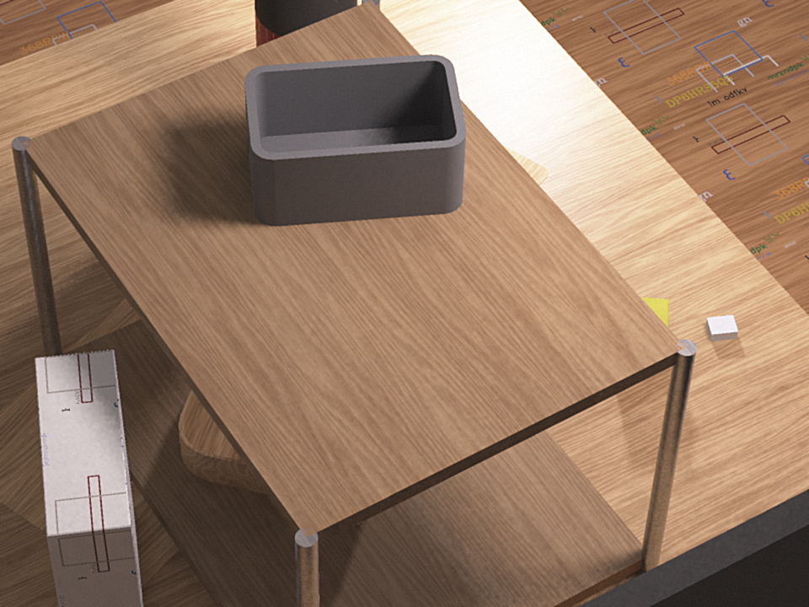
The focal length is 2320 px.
- How much is the width of the bin at (350,120) in cm? Return JSON.
- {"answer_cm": 15}
- Tell me the distance from the viewpoint to the block at (721,328). [cm] Return JSON.
- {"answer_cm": 194}
- Looking at this photo, what's the depth of the box at (87,482) in cm? Return JSON.
- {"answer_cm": 158}
